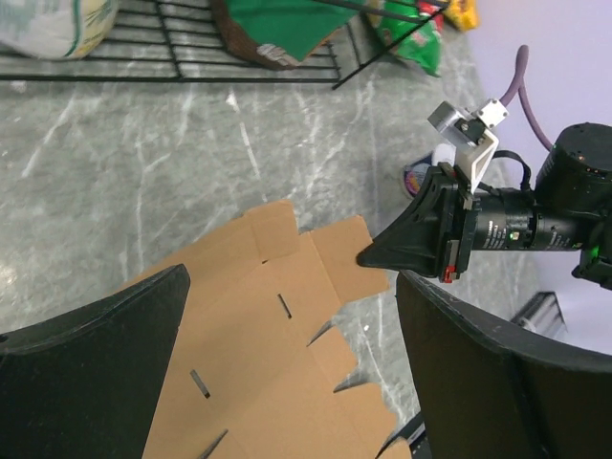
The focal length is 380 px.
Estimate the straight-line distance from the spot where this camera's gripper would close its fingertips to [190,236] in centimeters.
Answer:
20.6

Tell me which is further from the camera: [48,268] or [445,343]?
[48,268]

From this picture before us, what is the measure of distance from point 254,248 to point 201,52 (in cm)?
20.2

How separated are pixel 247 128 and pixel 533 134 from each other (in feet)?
2.090

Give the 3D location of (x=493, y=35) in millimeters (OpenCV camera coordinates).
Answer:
(386, -400, 756)

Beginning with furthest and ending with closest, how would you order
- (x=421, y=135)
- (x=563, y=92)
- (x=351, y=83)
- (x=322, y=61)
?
(x=563, y=92) > (x=421, y=135) > (x=351, y=83) > (x=322, y=61)

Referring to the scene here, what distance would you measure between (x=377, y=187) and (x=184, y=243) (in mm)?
275

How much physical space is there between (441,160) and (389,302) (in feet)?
0.647

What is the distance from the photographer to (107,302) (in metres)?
0.102

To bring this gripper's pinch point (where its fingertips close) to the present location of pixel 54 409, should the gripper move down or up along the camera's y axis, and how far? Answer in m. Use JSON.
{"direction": "down", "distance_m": 0.017}

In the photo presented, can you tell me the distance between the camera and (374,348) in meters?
0.446

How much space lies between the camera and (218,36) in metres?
0.381

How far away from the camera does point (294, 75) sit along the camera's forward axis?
1.441 feet

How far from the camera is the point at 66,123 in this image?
286 millimetres

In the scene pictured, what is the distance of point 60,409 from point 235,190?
0.303 m

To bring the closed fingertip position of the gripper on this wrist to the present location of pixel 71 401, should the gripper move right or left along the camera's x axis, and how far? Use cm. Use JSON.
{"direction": "left", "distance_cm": 4.3}

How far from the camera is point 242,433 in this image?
1.076ft

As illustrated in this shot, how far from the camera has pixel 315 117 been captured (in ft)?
1.481

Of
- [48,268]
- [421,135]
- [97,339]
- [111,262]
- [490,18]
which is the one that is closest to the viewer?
[97,339]

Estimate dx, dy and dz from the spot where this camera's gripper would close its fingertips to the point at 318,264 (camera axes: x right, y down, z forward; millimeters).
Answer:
(21, 17, 250)

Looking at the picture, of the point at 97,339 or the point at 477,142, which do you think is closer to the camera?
the point at 97,339

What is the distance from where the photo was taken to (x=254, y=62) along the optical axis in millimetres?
396

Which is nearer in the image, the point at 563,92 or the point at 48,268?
the point at 48,268

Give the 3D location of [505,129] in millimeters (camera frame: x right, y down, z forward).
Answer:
(421, -215, 779)

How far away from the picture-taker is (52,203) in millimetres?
271

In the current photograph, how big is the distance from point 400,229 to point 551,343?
0.291m

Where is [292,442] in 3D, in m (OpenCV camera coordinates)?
(-0.012, 0.201, 0.355)
